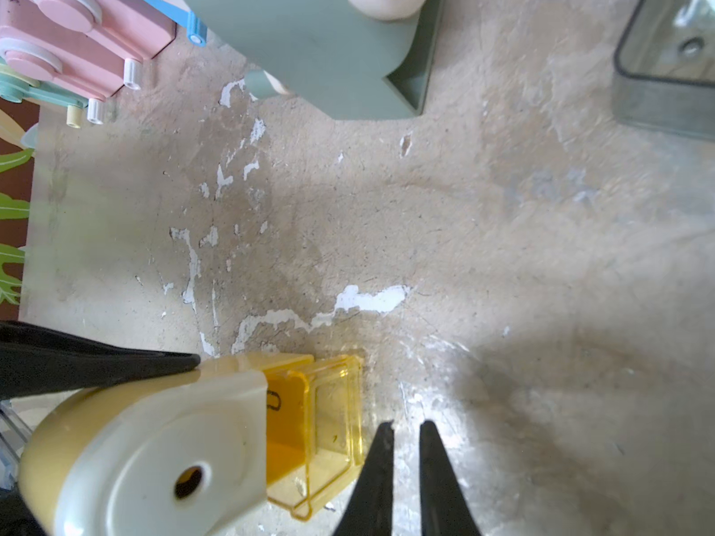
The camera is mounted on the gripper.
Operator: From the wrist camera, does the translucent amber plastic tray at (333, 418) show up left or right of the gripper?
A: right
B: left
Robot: B: left
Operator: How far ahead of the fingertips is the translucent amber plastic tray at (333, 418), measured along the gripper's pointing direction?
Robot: 3.1 centimetres.
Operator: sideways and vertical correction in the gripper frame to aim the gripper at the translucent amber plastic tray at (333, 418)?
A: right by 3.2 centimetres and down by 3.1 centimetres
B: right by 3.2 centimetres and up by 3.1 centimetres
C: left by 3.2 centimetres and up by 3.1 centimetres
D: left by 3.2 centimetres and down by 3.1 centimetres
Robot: D: left by 3.2 centimetres and down by 3.1 centimetres
